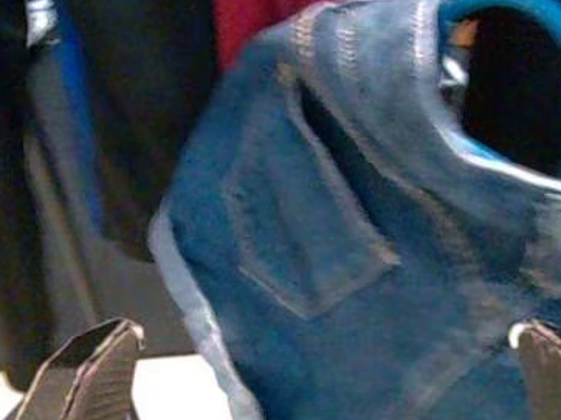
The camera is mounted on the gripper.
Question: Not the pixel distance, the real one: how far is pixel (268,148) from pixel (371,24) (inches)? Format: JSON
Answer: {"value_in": 3.1}

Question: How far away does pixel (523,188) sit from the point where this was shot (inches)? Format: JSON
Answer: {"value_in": 6.9}

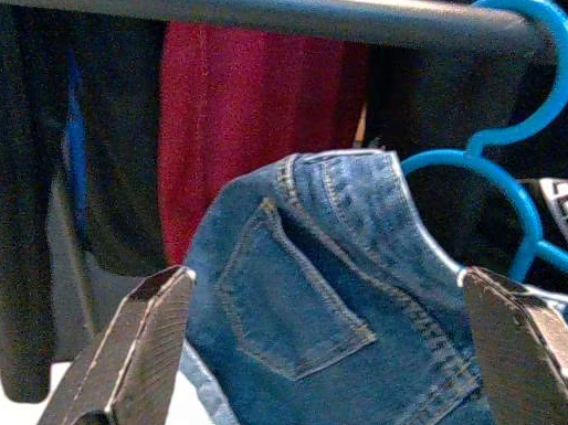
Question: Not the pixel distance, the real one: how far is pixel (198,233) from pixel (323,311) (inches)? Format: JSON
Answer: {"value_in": 3.8}

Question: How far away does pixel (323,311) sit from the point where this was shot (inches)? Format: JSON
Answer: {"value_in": 9.5}

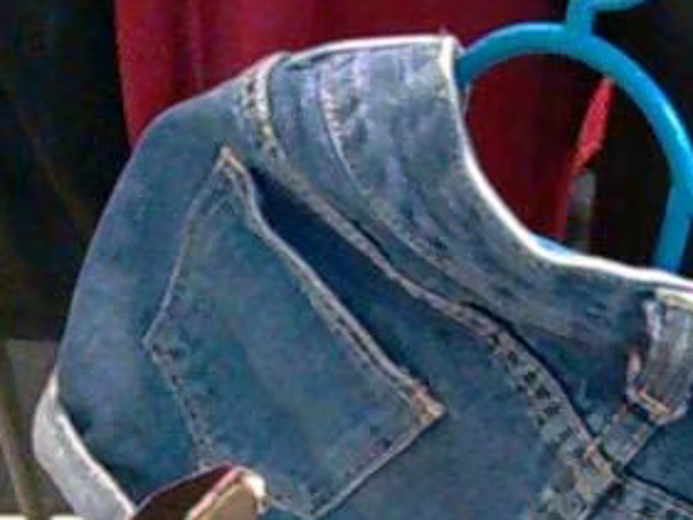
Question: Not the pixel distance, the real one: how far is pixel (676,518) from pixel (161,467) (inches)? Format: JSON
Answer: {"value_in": 6.7}

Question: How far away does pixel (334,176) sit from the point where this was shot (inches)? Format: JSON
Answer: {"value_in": 9.6}

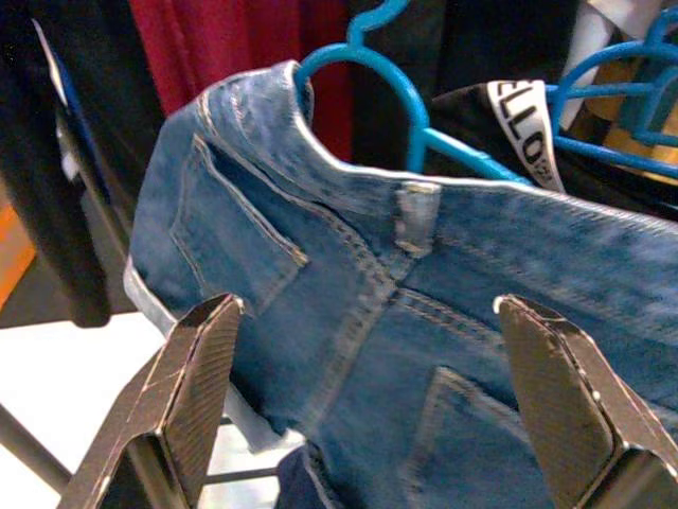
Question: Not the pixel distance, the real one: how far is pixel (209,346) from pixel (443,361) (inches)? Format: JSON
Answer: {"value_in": 5.7}

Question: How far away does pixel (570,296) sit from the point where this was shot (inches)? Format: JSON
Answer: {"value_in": 5.9}

